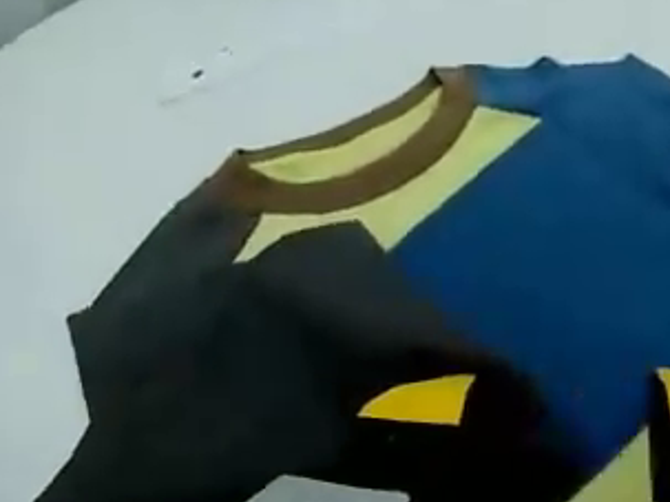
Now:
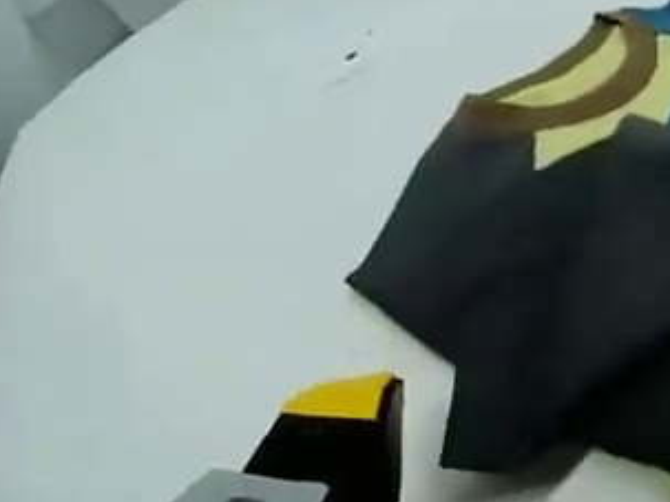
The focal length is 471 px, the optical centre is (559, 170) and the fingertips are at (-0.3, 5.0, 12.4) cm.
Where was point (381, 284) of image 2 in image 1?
[88, 336]
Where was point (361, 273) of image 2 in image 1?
[80, 317]
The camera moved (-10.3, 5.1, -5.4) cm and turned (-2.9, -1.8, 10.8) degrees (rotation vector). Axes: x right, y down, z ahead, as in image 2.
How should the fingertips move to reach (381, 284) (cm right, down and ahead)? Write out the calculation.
Same point in image 1: (88, 336)
Lens distortion: too large to triangulate
Depth by eye ≈ 16.8 cm
Right of the camera ≈ -6.8 cm
Down from the camera ≈ 4.4 cm
Offset = (right, down, depth) − fingertips = (-6.8, 4.4, 16.8) − (-0.3, 5.0, 12.4) = (-6.5, -0.6, 4.4) cm
Would the fingertips close on that exact spot? no
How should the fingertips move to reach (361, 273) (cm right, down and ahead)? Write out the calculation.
Same point in image 1: (80, 317)
Lens distortion: too large to triangulate
Depth by eye ≈ 17.3 cm
Right of the camera ≈ -7.9 cm
Down from the camera ≈ 4.1 cm
Offset = (right, down, depth) − fingertips = (-7.9, 4.1, 17.3) − (-0.3, 5.0, 12.4) = (-7.6, -0.9, 4.9) cm
Would the fingertips close on that exact spot? no
